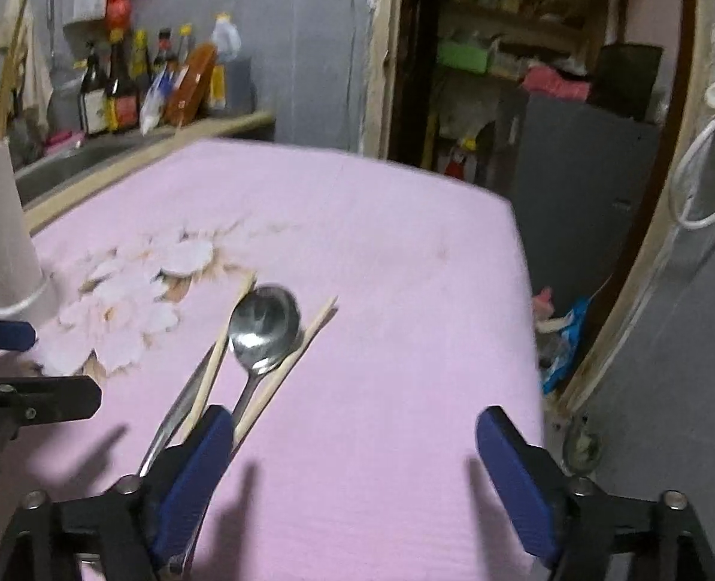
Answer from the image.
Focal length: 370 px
[request] Can you tell how far the spot at (252, 527) is from the camera in cm? Leave out the unit.
[reply] 11.2
[request] In terms of distance to the camera, which is greater: the spot at (507, 122) or the spot at (428, 302)?
[reply] spot at (507, 122)
[request] Next: the spot at (282, 542) or the spot at (208, 456), which is closer to the camera?
[reply] spot at (208, 456)
[request] Depth of the spot at (514, 447) from the viewer in cm? Leave out the unit.
[reply] 8.2
[request] From where this photo was taken, how far away is the spot at (512, 578) in cm? Leave out the unit.
[reply] 9.7
